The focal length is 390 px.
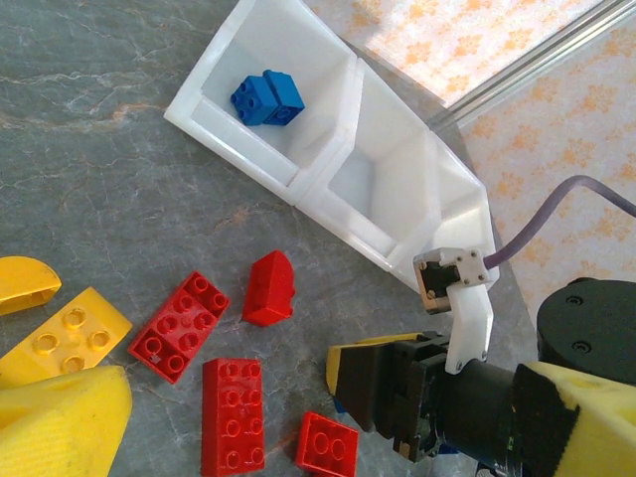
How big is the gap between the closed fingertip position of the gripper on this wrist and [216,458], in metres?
0.16

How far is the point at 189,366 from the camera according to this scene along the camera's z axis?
0.797ft

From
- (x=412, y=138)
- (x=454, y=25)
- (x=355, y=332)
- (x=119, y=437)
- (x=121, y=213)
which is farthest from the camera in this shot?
(x=454, y=25)

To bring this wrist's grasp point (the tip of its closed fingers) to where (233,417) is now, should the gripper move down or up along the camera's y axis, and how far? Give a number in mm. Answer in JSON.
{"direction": "down", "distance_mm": 71}

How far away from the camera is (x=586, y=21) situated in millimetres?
674

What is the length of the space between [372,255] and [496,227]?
0.50m

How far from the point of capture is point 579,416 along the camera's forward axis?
0.07 m

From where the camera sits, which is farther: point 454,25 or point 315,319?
point 454,25

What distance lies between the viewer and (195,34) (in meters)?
0.37

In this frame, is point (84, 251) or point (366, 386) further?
point (366, 386)

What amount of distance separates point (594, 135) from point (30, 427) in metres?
0.83

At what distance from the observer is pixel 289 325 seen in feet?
1.01

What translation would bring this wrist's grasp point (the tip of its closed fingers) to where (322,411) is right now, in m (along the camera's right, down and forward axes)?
(0.006, 0.097, 0.203)

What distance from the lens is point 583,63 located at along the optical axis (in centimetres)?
68.9

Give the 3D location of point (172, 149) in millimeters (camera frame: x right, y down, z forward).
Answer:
(-108, -69, 298)

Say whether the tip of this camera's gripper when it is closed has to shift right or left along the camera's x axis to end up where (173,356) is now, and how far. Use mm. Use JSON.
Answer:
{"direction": "left", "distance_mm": 79}

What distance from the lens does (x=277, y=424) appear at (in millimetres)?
267

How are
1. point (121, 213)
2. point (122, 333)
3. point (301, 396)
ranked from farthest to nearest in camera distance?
1. point (301, 396)
2. point (121, 213)
3. point (122, 333)

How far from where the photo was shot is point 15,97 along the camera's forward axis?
0.23 meters

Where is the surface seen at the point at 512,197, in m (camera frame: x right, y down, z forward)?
(0.387, -0.082, 0.755)

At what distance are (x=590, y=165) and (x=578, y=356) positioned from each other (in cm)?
65.7

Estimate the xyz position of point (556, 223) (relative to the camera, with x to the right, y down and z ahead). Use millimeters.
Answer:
(434, -29, 693)

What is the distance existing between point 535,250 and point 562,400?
73.4 centimetres

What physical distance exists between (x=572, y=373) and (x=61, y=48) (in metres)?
0.34

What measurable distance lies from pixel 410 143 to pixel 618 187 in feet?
1.39

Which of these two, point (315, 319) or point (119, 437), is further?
point (315, 319)

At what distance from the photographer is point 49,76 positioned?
0.26m
